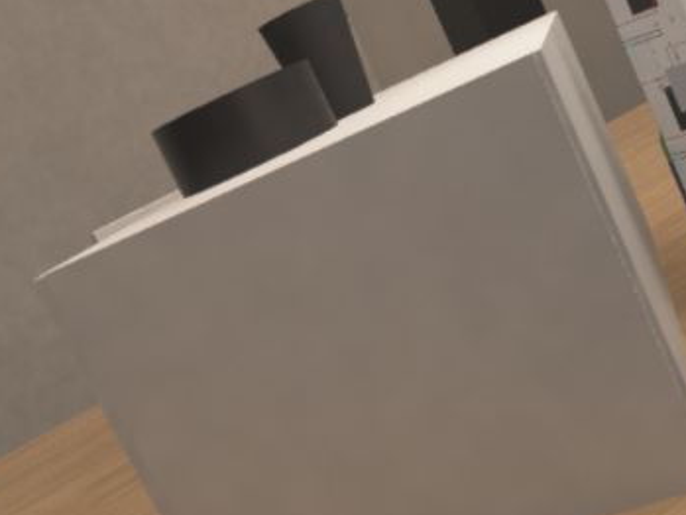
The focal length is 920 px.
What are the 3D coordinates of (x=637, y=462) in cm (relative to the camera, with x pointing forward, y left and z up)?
(43.8, -14.1, -9.8)

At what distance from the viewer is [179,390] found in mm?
487

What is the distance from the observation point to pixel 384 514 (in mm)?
479

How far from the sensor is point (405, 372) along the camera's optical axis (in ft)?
1.487

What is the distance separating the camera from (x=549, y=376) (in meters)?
0.436

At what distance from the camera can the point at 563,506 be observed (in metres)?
0.454

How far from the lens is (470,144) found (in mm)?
413

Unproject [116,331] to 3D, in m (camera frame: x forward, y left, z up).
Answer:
(0.485, 0.117, -0.038)

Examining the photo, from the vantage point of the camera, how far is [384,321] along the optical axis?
1.470ft

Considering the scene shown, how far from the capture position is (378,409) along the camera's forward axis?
0.463 meters

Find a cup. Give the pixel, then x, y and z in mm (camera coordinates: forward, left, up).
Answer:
(325,52), at (667, 13, 150)
